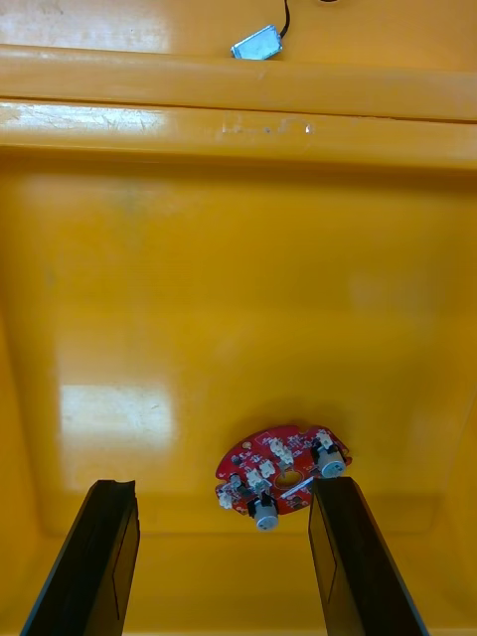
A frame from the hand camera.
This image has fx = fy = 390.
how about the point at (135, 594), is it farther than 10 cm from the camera yes
